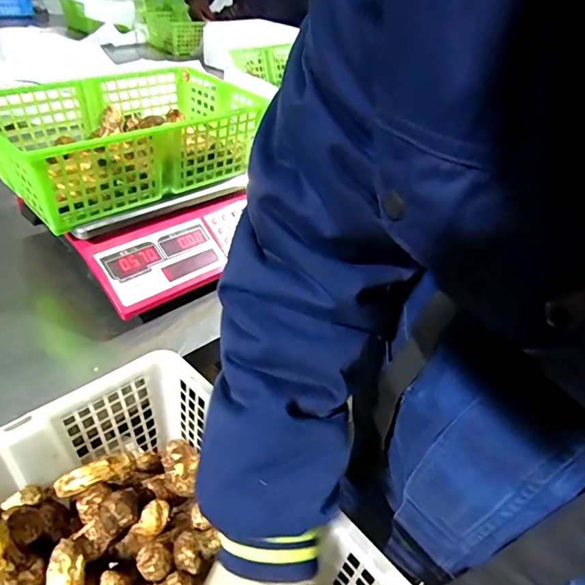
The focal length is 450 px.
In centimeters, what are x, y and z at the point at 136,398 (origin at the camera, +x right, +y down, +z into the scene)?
(-16.7, 11.4, 46.9)

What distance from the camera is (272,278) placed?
323 mm

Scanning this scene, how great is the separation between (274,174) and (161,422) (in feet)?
1.107

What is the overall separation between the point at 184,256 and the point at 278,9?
1286 mm

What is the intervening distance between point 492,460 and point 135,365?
33.6 cm

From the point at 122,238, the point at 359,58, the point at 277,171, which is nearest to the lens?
the point at 359,58

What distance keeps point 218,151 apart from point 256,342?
1.250 ft

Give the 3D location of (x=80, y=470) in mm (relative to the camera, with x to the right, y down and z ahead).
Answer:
(-203, 170, 412)

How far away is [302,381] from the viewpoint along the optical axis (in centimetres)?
31.6

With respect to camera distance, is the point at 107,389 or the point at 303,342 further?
the point at 107,389

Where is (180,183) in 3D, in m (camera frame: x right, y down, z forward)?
(-0.150, -0.145, 0.597)

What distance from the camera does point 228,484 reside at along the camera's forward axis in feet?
0.963

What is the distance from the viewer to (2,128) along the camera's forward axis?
570mm

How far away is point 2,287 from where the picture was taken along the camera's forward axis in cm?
57.9

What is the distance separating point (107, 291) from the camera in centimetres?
52.9

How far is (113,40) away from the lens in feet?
4.930

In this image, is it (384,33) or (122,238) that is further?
(122,238)

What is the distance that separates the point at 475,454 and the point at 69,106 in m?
0.657

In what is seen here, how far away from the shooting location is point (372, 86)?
21.5cm

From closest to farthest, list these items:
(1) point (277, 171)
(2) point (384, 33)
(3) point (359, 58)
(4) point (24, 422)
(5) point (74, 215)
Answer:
(2) point (384, 33) → (3) point (359, 58) → (1) point (277, 171) → (4) point (24, 422) → (5) point (74, 215)

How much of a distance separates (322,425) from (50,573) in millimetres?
265

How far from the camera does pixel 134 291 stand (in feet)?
1.763

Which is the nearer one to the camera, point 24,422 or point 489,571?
point 489,571
